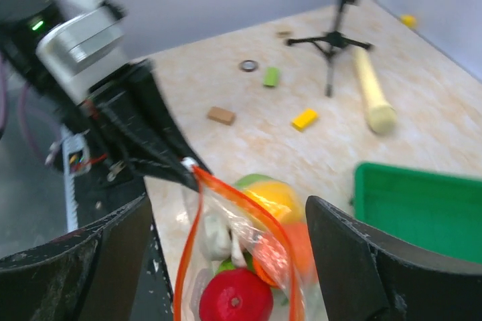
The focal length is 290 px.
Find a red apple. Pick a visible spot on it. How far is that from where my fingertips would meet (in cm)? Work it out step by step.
Where the fingertips would meet: at (228, 202), depth ~ 14.9 cm
Red apple: at (237, 299), depth ~ 26.7 cm
Forward = object depth - fingertip depth = 26.7 - 14.9 = 11.8 cm
Right of the fingertips ~ 0.5 cm
Down from the fingertips ~ 10.6 cm
Straight-line distance = sqrt(forward**2 + right**2 + down**2) = sqrt(11.8**2 + 0.5**2 + 10.6**2) = 15.9 cm
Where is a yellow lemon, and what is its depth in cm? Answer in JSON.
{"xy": [270, 193], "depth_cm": 32.5}
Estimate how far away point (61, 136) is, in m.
0.570
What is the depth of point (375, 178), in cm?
43.9
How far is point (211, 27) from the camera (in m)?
0.777
